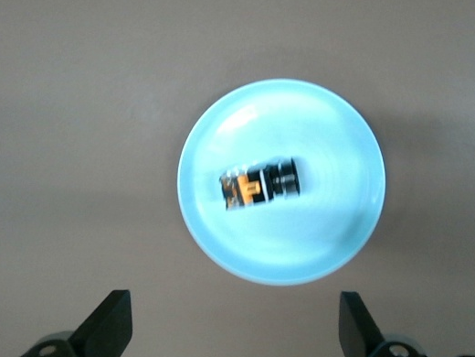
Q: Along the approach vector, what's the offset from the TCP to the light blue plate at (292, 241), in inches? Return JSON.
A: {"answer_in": 6.8}
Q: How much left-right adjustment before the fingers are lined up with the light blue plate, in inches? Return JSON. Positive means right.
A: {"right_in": 1.7}
